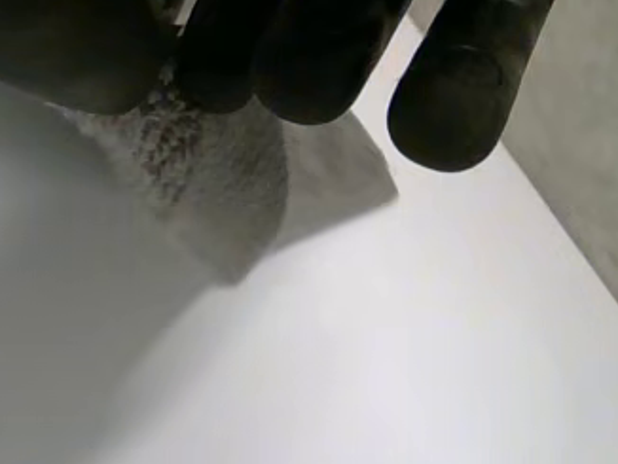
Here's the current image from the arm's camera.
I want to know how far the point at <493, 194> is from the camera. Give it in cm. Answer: Approximately 59.0cm
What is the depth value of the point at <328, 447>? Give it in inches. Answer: Approximately 12.4in
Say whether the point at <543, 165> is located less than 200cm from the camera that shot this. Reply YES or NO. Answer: YES
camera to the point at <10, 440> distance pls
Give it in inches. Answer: Approximately 8.6in
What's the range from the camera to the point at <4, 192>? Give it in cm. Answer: Approximately 25.9cm
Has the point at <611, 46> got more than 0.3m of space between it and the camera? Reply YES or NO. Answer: YES
